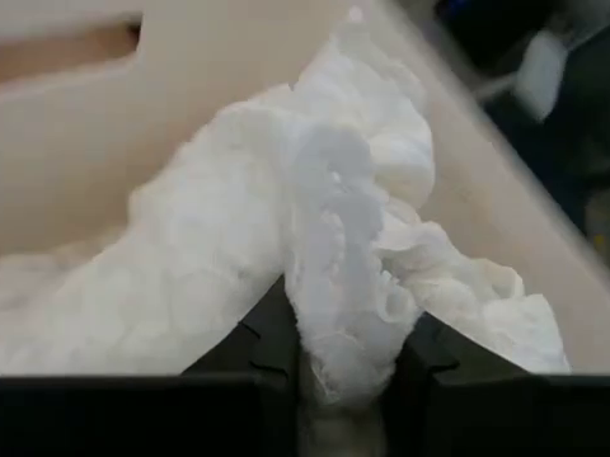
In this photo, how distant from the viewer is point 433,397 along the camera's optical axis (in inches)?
2.33

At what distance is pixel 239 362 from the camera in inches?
2.41

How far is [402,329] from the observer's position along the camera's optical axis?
74 millimetres

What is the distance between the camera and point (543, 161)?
113.1 cm

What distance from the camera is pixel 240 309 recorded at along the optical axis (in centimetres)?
10.2

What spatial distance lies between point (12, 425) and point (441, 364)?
0.054m

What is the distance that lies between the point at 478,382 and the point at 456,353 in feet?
0.053

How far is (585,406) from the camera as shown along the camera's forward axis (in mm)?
35

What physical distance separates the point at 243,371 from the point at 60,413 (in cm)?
2.8

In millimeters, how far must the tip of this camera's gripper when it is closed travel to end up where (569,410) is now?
75

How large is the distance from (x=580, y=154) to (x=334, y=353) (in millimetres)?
1310

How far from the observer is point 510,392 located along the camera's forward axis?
0.043 m

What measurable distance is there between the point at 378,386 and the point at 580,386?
0.157ft

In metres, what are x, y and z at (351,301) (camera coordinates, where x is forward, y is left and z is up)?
(0.079, -0.009, -0.014)

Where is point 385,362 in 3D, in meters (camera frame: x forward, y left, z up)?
(0.074, -0.014, -0.024)

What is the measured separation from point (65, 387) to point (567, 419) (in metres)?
0.043

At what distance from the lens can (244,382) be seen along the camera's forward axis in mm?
35

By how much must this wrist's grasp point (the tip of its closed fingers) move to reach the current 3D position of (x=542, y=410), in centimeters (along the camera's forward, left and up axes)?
(-7.1, -1.6, 0.2)

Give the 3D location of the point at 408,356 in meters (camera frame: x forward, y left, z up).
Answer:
(0.068, -0.017, -0.021)

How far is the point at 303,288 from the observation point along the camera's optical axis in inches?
3.21
